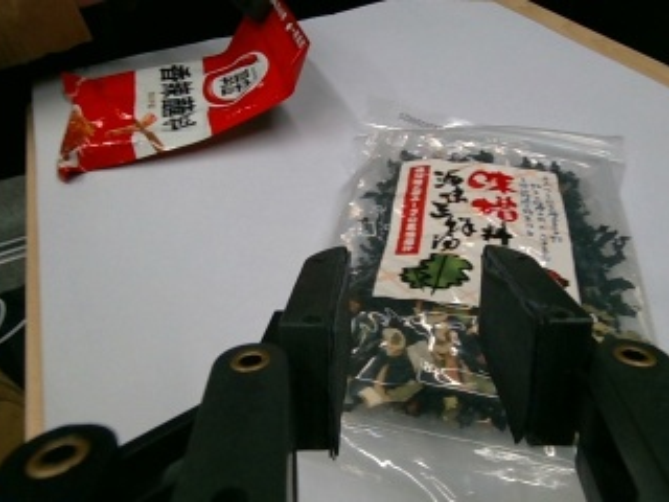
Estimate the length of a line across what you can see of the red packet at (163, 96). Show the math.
Real size ≈ 20.2 cm
Opposite edges: (66, 131), (308, 45)
Size in pixels = √((308 − 66)² + (131 − 45)²) = 257 px
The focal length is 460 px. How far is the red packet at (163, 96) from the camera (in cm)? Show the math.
Depth = focal length × real size / size in pixels = 460 × 20.2 / 257 = 36.2 cm
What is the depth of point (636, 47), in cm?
142.8
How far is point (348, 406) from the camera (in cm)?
19.4
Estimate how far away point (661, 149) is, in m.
0.337
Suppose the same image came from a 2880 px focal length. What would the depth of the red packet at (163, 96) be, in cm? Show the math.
Depth = focal length × real size / size in pixels = 2880 × 20.2 / 257 = 226.4 cm
